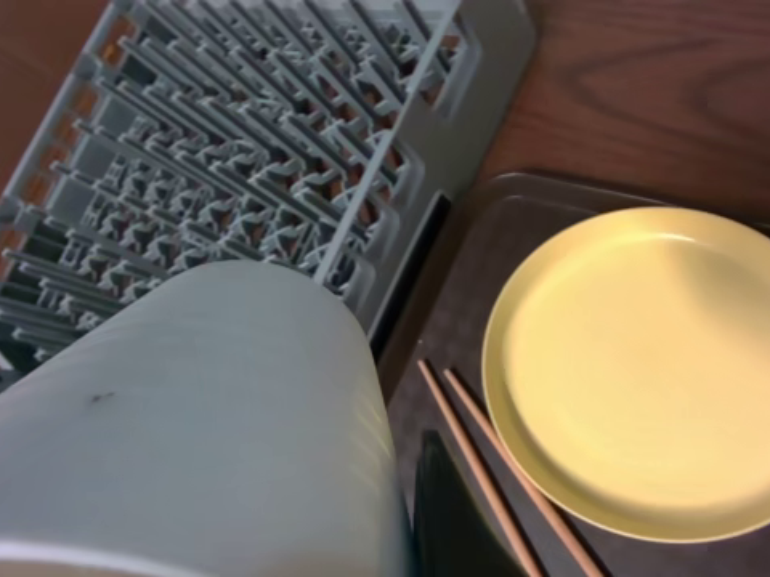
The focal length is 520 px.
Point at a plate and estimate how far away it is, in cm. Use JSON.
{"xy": [672, 371], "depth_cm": 29.4}
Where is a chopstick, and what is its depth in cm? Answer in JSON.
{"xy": [507, 526], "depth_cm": 30.9}
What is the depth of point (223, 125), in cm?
53.9
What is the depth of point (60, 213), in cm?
61.8
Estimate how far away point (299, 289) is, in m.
0.113
